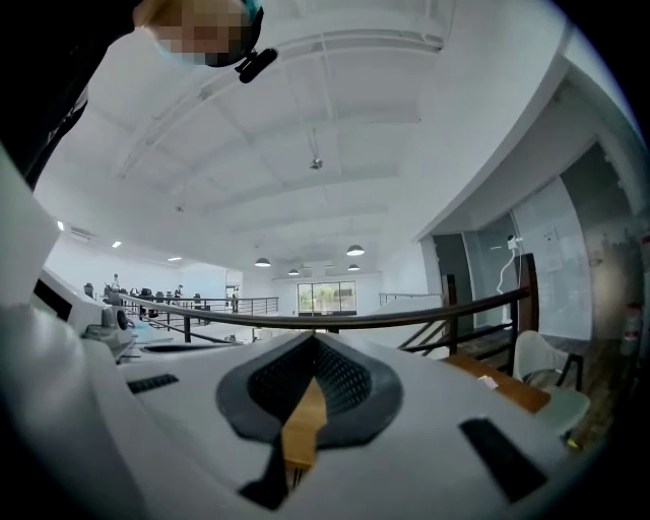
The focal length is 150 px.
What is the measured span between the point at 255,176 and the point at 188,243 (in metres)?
2.75

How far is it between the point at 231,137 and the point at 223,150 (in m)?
0.35

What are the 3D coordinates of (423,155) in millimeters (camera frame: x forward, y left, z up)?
(1904, -1718, 1674)

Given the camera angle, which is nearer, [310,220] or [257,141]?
[257,141]

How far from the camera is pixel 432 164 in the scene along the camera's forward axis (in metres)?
1.74

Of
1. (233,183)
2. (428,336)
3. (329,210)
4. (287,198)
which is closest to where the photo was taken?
(428,336)

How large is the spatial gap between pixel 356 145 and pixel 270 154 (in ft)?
5.25

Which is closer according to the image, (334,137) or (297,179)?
(334,137)

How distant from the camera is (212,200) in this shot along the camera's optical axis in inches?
141.36

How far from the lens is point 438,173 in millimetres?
1670

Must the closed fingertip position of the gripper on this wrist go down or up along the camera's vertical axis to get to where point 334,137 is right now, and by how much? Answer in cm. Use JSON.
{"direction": "up", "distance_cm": 213.6}

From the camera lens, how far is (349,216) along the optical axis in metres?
4.72

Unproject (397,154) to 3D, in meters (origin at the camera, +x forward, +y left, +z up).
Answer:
(2.497, -1.614, 2.084)

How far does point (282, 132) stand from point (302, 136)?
328mm

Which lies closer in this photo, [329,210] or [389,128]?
[389,128]

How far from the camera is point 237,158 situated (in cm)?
246.0

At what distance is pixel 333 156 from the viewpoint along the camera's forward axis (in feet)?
8.66

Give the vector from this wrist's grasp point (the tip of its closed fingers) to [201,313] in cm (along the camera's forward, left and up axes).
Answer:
(100.7, 98.5, -41.2)

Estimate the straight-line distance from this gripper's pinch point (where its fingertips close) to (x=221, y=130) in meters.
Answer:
3.12

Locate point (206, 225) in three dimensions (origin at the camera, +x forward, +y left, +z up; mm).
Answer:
(4180, 3432, 1062)

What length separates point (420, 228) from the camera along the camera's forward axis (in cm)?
259.1

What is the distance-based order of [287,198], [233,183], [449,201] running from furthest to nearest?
[287,198], [233,183], [449,201]

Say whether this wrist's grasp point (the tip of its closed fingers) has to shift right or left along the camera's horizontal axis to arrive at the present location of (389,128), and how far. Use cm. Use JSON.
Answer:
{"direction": "right", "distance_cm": 122.6}

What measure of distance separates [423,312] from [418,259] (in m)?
3.21

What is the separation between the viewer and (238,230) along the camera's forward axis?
508.3 cm

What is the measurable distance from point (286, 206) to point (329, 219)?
1.43 metres

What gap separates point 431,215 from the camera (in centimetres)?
215.2
